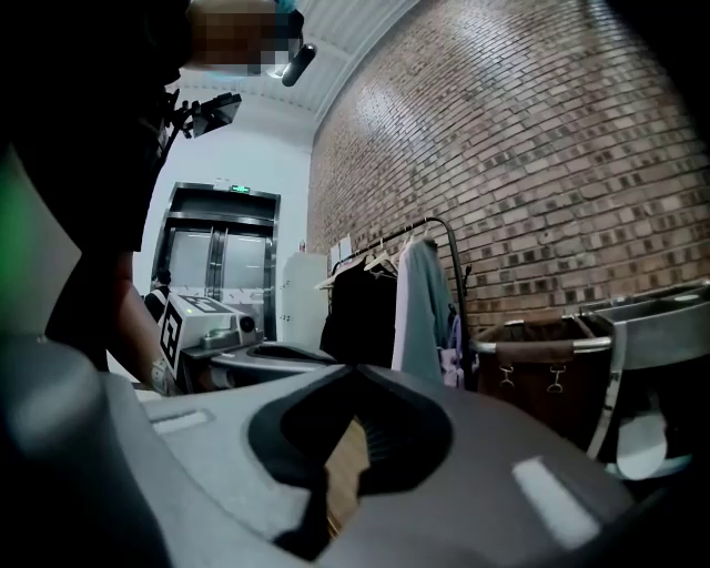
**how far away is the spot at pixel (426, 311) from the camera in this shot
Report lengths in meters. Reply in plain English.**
0.46 m.

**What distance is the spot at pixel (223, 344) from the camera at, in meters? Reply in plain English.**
Estimated at 0.13 m.

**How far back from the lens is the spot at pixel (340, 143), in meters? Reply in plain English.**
Somewhere near 1.99 m.

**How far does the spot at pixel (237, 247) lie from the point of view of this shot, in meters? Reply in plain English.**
Its depth is about 2.52 m.

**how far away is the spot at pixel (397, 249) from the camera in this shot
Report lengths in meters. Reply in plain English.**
Maybe 1.14 m.

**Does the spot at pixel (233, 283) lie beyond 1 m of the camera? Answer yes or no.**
yes

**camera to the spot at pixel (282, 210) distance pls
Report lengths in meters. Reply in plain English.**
I'd say 2.76 m.

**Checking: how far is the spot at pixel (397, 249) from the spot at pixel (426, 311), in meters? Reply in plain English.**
I get 0.75 m.

